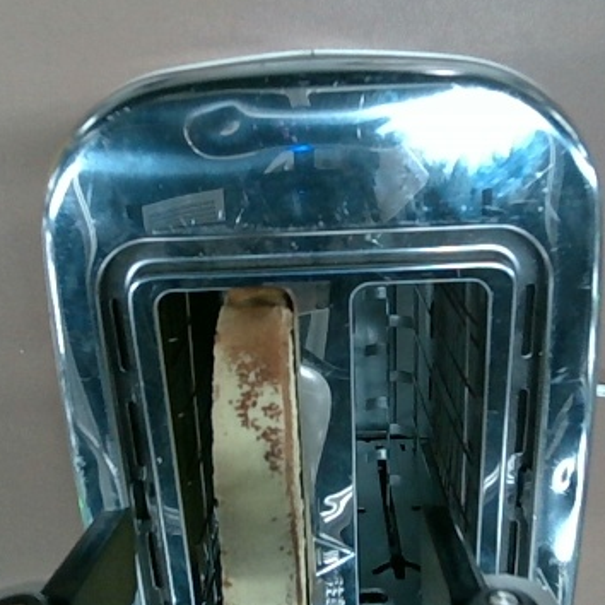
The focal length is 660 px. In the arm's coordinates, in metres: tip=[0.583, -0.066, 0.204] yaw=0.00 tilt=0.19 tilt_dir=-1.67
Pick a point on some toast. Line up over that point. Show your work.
Toast: pixel (257, 477)
Spot straight below the gripper: (276, 532)
Gap right in the image: about -0.004 m
Gap up in the image: about 0.019 m
Image right, in the arm's axes = (cos(yaw), sin(yaw)) = (cos(0.00), sin(0.00)) = (1.000, 0.000)
Image up, in the arm's axes = (-sin(yaw), cos(yaw)) = (0.000, 1.000)
Move = gap right * image right + gap up * image up = -0.004 * (1.000, 0.000) + 0.019 * (0.000, 1.000) = (-0.004, 0.019) m
Target = tip + move = (0.583, -0.066) + (-0.004, 0.019) = (0.579, -0.047) m
Length of the move = sqrt((-0.004)^2 + 0.019^2) = 0.019 m
Lined up to begin with (within 0.02 m)? 0.019 < 0.02, so yes
